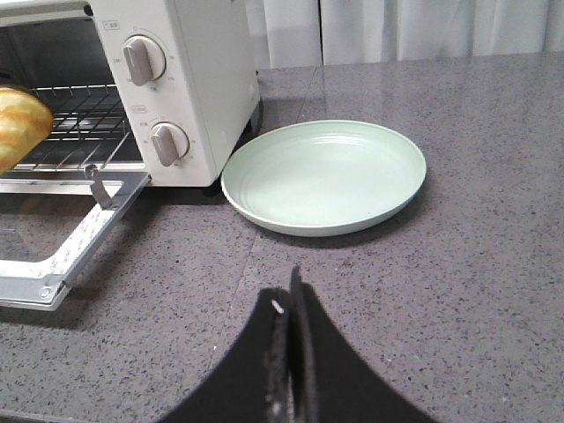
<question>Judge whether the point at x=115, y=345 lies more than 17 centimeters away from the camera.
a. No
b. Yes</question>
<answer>b. Yes</answer>
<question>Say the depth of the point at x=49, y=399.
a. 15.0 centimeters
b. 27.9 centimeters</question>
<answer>b. 27.9 centimeters</answer>
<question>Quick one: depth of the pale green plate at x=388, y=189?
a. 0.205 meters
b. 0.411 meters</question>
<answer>b. 0.411 meters</answer>
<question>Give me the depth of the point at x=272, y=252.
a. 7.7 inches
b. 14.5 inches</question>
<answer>b. 14.5 inches</answer>
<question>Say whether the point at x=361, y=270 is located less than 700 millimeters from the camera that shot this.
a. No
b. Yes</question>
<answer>b. Yes</answer>
